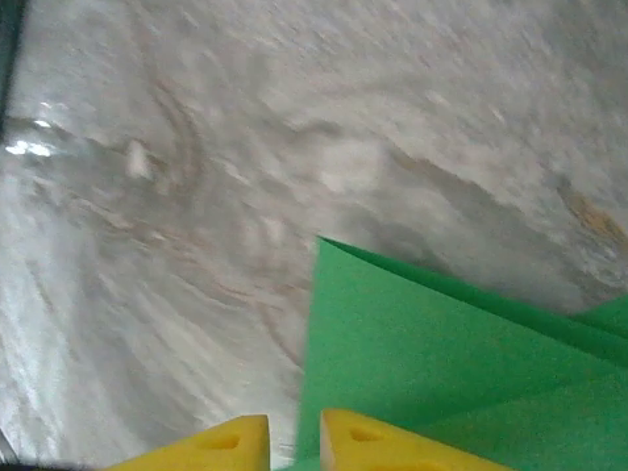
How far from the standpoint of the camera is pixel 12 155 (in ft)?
1.357

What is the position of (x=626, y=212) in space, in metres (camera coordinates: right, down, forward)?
(0.055, -0.004, 0.092)

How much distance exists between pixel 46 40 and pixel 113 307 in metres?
0.181

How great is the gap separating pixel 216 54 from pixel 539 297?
0.441 feet

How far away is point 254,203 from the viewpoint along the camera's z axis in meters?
0.172

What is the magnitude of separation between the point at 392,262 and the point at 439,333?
21mm

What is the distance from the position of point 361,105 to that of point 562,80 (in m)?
0.050

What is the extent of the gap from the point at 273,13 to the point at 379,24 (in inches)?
1.73

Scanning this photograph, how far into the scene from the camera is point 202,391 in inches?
8.24

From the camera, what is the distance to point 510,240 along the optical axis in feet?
0.354

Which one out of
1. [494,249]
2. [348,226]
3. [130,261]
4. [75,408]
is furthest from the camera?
[75,408]

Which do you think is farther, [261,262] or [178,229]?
[178,229]

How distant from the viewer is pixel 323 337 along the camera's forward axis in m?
0.135

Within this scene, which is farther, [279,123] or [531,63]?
[279,123]

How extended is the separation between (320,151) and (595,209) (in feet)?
0.242

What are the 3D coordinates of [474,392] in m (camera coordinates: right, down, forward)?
(0.033, 0.032, 0.105)

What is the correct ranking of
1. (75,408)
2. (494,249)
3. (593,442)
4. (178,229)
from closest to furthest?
(593,442) → (494,249) → (178,229) → (75,408)

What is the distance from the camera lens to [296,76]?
5.95 inches

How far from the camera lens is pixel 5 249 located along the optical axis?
18.16 inches

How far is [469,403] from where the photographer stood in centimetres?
10.6

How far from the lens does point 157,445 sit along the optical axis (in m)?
0.248

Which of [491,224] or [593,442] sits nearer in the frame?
[593,442]

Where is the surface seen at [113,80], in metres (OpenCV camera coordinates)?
(-0.099, -0.076, 0.249)
